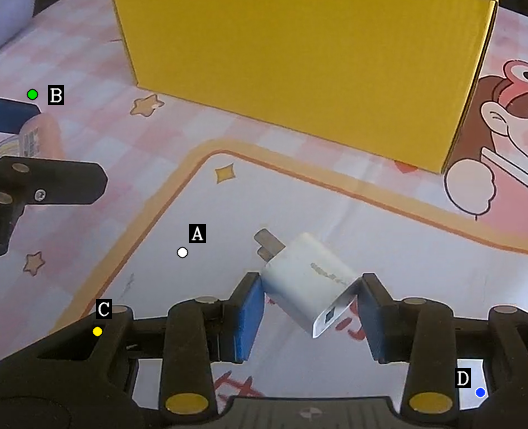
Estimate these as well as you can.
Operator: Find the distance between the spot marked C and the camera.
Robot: 8.4 cm
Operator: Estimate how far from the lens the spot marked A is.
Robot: 21.9 cm
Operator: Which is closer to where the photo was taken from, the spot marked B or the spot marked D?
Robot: the spot marked D
